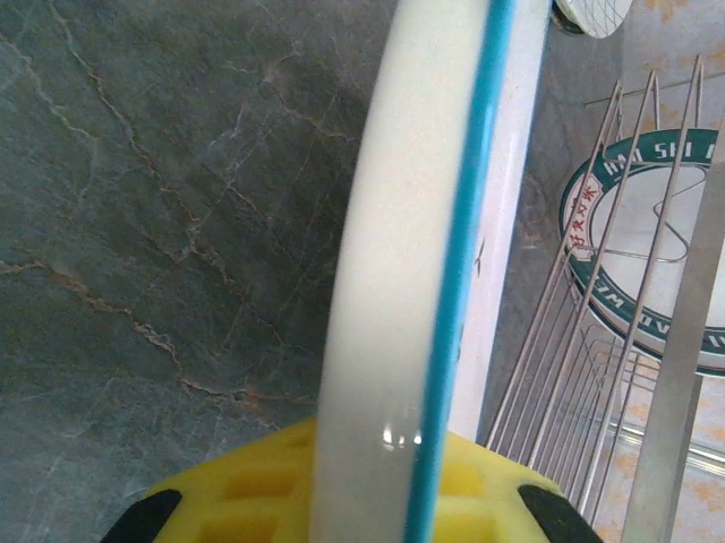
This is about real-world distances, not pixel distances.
how far away is pixel (182, 282) from pixel (556, 188)
Tell me briefly. Answer: Around 32.4 centimetres, point to point.
how far away is pixel (70, 434) from pixel (363, 54)
Tell me briefly. Answer: Around 15.4 centimetres, point to point.
how far away is pixel (19, 483) from pixel (646, 304)
Tell me briefly. Answer: Around 32.9 centimetres, point to point.
